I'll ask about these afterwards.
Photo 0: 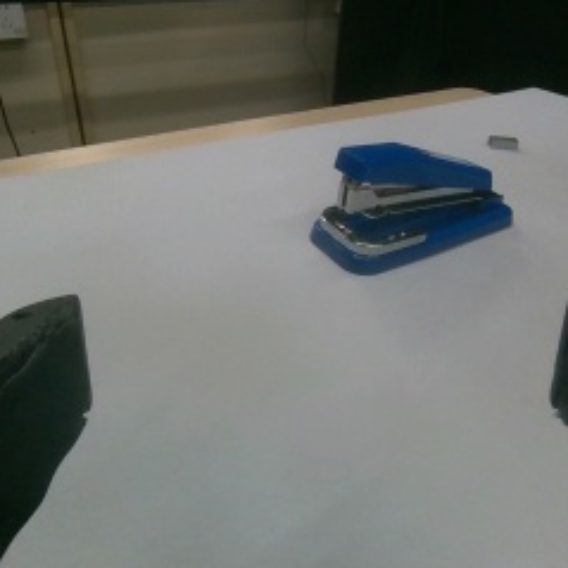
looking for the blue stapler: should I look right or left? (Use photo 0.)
right

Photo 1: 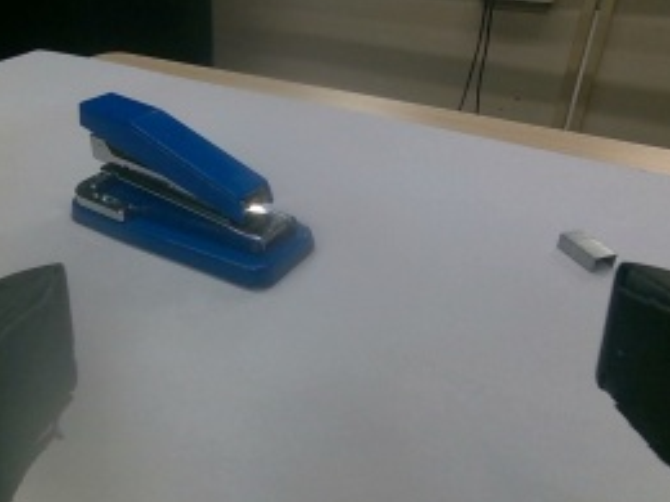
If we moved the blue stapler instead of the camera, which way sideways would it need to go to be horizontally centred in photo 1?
right

